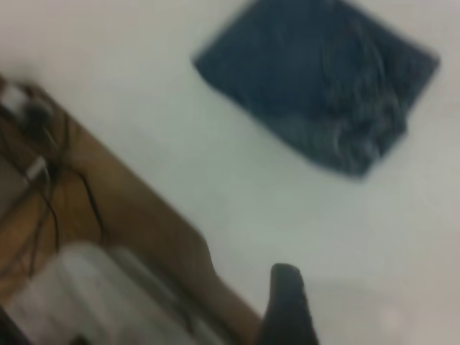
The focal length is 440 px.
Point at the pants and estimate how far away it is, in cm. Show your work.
Pixel: (315, 79)
Edges: (232, 23), (406, 128)
Size in pixels = sqrt((406 - 232)^2 + (128 - 23)^2) = 203 px
Actual size ≈ 25.0 cm
Depth = focal length * actual size / size in pixels = 440 * 25.0 / 203 = 54.2 cm
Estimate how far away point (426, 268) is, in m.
0.482
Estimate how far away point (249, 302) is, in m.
0.497
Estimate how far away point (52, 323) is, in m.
0.808
